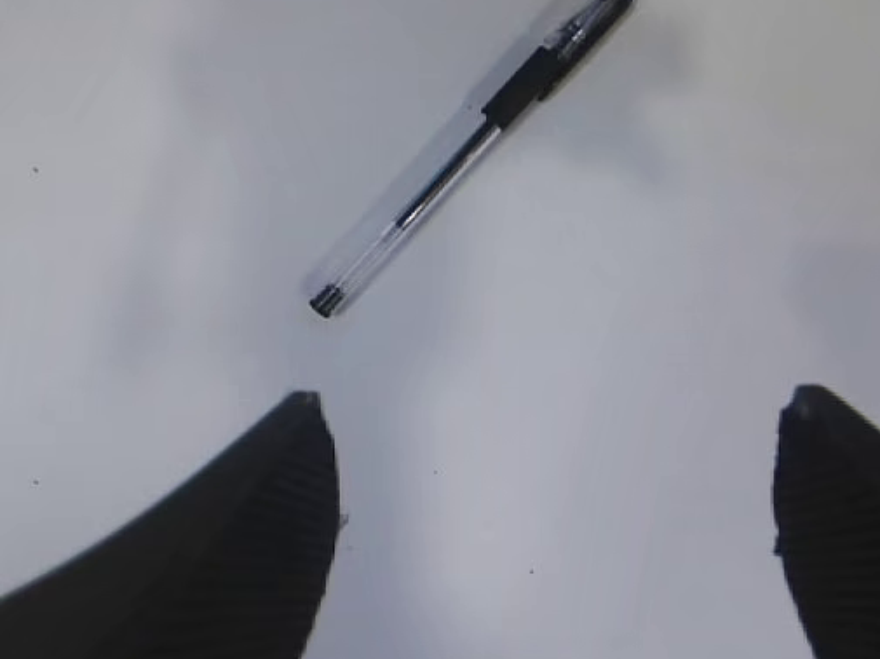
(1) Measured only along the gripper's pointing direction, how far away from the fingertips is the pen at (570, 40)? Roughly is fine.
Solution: About 7 inches along the axis.
